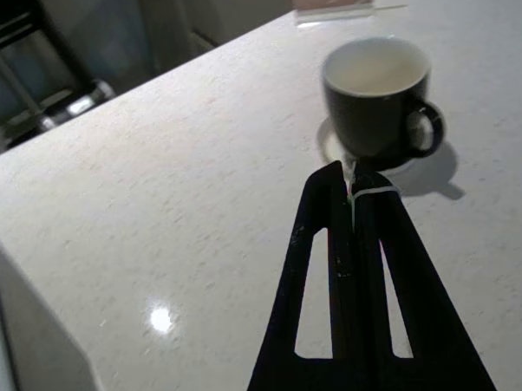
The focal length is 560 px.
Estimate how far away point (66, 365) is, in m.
0.352
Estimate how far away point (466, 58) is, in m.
0.622
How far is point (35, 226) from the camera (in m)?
0.530
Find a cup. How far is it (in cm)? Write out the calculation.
Location: (377, 68)
Edges: (367, 38), (396, 166)
Size in the image = sqrt((396 - 367)^2 + (166 - 38)^2) = 131 px
True size ≈ 11.7 cm
Distance = focal length * true size / size in the image = 560 * 11.7 / 131 = 50.0 cm
